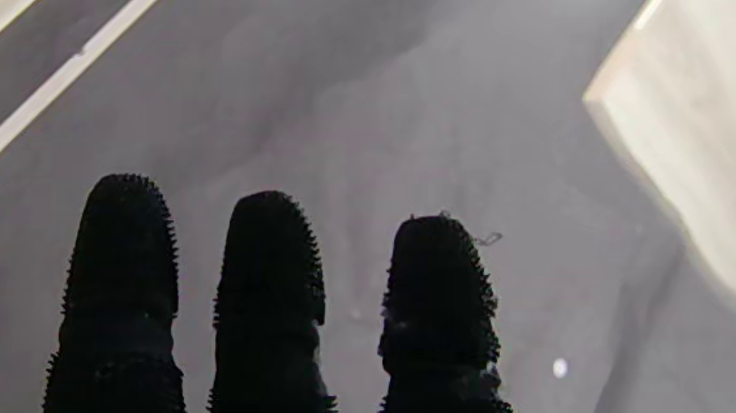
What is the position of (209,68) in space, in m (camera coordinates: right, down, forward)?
(-0.133, -0.115, 0.581)

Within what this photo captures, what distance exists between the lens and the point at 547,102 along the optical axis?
854mm

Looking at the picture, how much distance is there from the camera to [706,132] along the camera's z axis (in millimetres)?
1066

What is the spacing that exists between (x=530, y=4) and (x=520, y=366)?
404 millimetres

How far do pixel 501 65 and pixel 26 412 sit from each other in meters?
0.591

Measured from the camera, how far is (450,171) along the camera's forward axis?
753 millimetres

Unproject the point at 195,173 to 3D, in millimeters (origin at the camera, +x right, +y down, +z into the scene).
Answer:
(-142, -26, 567)

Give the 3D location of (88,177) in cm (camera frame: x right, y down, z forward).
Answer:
(-21.0, -2.1, 50.9)

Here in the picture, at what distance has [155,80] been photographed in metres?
0.550

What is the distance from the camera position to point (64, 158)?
1.635ft

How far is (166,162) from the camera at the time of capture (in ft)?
1.811

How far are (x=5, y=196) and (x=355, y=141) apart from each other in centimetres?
32.2

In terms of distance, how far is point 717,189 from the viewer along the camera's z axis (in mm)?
1075

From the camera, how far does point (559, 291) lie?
0.845 metres

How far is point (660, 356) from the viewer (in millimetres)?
959

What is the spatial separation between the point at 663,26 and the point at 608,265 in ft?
1.127

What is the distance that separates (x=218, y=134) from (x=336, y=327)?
0.205 m

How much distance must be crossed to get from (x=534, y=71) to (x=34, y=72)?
557mm

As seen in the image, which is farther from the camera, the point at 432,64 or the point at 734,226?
the point at 734,226
